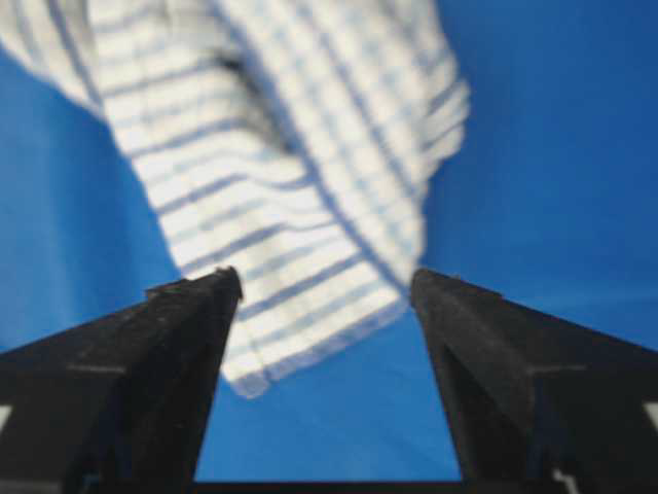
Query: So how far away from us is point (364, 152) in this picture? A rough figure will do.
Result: The depth is 26cm.
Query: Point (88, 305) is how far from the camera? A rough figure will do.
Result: Roughly 29cm from the viewpoint.
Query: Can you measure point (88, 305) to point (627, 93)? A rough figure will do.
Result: Around 26cm, point to point.
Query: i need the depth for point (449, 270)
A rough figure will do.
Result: 30cm, roughly.
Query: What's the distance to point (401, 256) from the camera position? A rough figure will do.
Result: I'd say 29cm.
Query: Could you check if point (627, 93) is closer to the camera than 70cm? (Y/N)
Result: Y
